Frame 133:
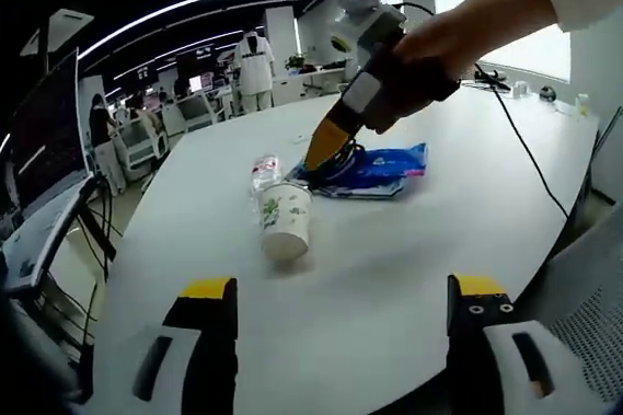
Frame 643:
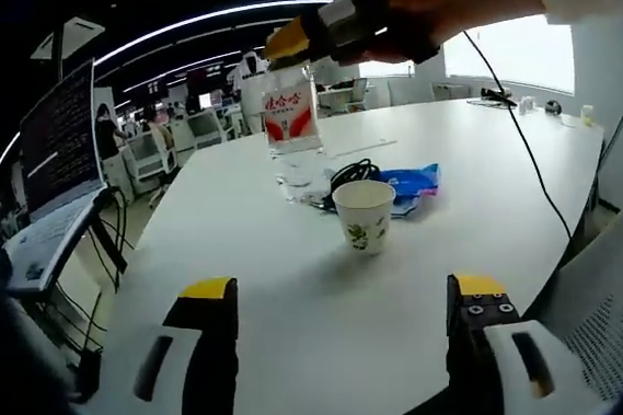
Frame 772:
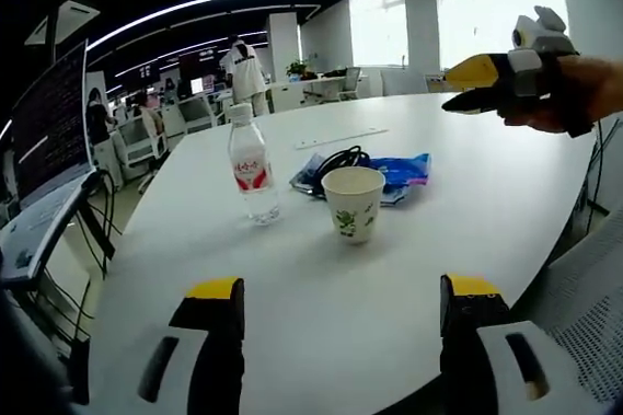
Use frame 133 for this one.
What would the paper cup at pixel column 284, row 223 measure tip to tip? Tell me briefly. My estimate is 96 mm.
